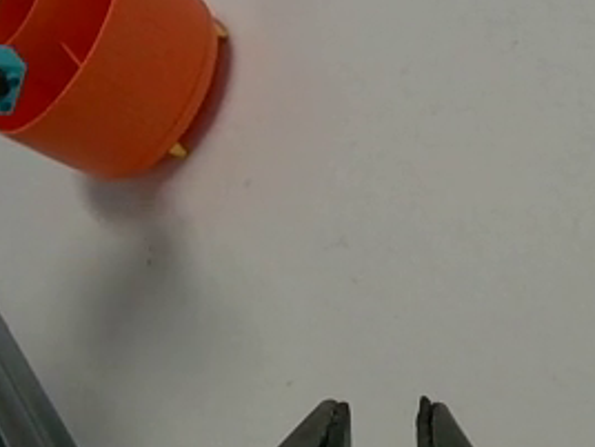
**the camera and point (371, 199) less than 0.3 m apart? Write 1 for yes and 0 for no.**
0

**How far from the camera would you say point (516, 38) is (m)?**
0.440 m

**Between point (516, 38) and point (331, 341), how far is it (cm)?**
17.9 cm

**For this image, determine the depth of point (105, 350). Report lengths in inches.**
23.3 in

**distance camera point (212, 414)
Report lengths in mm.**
490 mm

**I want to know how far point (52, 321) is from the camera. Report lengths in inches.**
25.7 in

